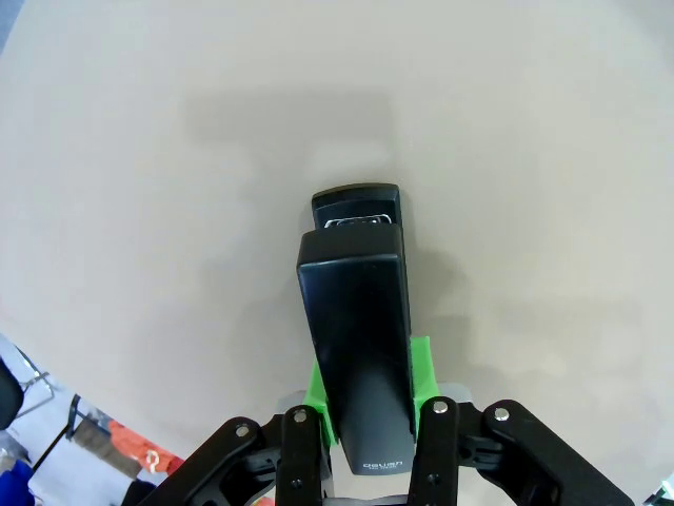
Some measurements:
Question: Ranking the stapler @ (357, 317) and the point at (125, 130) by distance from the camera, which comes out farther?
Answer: The point at (125, 130) is further.

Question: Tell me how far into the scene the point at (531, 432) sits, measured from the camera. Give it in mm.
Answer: Approximately 86mm.

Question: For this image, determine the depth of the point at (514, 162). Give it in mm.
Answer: 139mm or so.

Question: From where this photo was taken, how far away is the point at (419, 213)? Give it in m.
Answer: 0.147m.

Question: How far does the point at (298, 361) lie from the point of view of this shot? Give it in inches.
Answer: Around 6.6in.

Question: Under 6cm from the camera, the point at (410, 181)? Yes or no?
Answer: No

